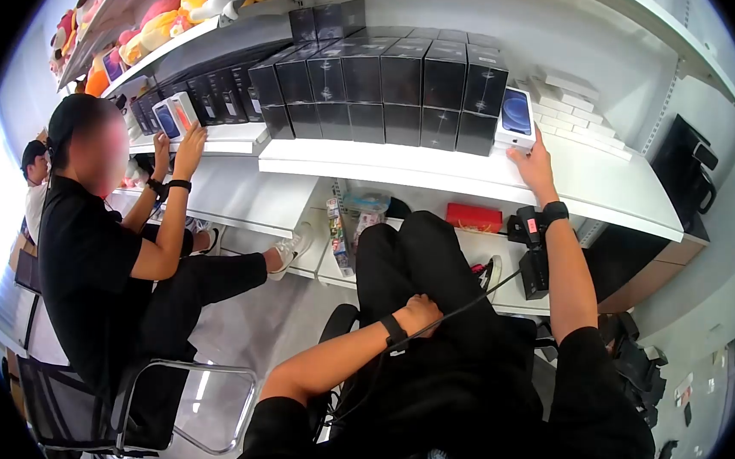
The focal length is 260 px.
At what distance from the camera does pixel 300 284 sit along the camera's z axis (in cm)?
119.1

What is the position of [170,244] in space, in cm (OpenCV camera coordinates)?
(-52.0, 3.9, 54.8)

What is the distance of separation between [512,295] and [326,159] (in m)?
0.874

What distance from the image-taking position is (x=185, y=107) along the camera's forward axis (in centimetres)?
59.9

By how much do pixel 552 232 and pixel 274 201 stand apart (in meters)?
0.872

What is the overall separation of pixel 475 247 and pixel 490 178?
75.7 cm

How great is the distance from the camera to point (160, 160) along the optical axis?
0.669 m

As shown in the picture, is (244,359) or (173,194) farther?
(244,359)

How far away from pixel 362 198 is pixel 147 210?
93.1cm

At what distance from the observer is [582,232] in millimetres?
1017

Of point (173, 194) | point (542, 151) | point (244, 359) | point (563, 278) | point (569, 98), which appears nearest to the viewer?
point (563, 278)

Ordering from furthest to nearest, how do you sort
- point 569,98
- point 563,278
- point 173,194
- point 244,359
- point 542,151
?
point 244,359
point 173,194
point 569,98
point 542,151
point 563,278

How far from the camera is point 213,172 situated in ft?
3.646

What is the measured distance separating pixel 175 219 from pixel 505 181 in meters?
0.807

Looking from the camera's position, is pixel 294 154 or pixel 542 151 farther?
pixel 294 154

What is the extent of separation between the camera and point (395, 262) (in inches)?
24.28

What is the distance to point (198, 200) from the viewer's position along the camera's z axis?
1021 millimetres

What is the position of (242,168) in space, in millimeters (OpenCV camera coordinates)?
(-561, -271, 1066)

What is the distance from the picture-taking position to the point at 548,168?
0.404 m

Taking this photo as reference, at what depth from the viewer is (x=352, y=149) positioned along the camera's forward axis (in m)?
0.550

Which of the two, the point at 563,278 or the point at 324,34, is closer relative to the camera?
the point at 563,278

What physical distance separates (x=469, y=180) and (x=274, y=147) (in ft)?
1.481

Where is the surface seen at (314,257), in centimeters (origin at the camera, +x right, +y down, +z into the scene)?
(-23.5, 12.2, 113.9)
